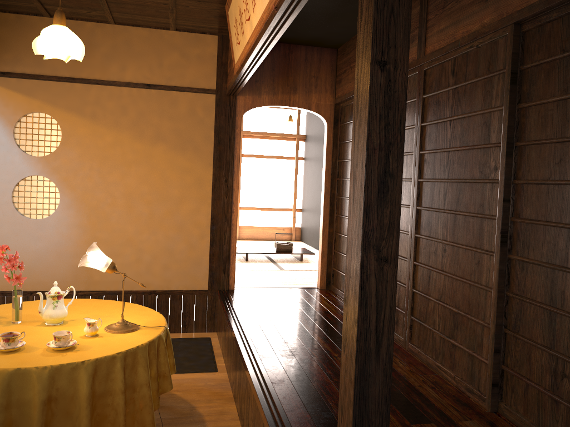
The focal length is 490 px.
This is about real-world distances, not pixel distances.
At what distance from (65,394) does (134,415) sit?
42 cm

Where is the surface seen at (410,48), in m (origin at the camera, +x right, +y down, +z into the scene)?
(0.91, -1.10, 3.59)

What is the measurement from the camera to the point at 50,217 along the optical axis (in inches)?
186

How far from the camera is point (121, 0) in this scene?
4.14 meters

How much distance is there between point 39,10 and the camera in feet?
14.6

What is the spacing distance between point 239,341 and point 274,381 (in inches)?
28.2

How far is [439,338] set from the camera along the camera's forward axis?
10.2ft

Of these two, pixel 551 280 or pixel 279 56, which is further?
pixel 279 56

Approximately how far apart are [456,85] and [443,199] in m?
0.70

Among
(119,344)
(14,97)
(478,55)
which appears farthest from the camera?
(14,97)

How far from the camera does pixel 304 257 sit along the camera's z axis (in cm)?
754

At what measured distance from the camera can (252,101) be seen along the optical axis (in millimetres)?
5085

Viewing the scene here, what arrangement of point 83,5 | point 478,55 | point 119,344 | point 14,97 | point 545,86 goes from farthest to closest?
point 14,97 → point 83,5 → point 478,55 → point 119,344 → point 545,86

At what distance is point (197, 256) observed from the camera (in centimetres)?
503

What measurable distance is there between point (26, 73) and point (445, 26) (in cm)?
374

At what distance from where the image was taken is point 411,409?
2.56 m

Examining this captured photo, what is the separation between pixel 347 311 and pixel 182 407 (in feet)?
8.25

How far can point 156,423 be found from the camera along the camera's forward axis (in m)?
3.16

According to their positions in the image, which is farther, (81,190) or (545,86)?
(81,190)

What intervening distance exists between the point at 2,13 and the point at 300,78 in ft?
9.42

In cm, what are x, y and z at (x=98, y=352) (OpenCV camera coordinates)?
(-93, 77, 247)

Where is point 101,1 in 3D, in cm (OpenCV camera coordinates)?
(-155, -166, 415)

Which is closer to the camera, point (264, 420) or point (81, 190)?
point (264, 420)
